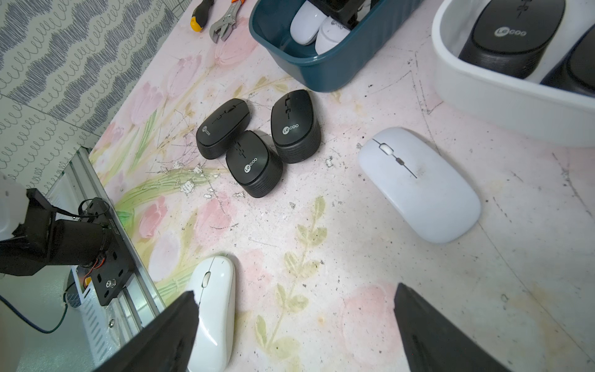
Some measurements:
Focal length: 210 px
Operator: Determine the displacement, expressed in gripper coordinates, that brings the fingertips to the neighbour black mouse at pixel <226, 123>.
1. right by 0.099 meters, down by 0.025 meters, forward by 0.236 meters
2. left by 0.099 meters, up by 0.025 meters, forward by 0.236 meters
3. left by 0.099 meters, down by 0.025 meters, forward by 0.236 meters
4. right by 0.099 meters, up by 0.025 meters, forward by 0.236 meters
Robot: 2
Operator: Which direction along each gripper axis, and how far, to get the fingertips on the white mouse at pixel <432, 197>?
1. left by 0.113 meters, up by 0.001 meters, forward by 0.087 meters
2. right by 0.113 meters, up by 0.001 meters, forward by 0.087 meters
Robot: 2
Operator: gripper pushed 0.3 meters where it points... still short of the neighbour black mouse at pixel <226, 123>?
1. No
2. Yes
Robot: 1
